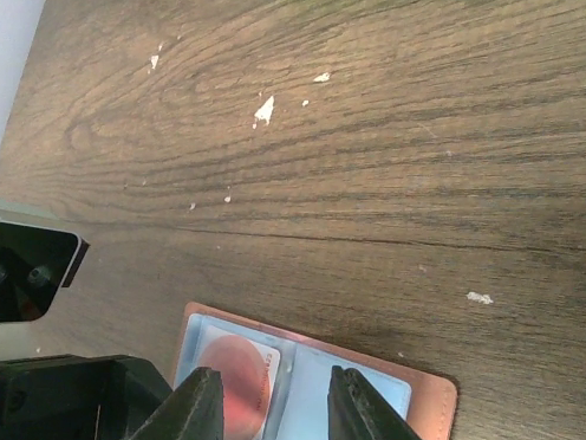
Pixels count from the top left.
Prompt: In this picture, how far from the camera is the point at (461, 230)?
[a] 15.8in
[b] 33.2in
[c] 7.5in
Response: c

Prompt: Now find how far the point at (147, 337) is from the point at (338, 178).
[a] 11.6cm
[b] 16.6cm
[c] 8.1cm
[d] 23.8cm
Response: b

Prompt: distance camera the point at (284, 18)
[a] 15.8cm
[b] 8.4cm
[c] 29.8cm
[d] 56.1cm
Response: c

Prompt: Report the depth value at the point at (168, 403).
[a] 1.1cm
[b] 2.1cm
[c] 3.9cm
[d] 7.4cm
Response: d

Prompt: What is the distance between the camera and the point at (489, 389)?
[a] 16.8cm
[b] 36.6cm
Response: a

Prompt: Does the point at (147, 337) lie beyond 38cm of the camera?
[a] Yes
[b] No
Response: b

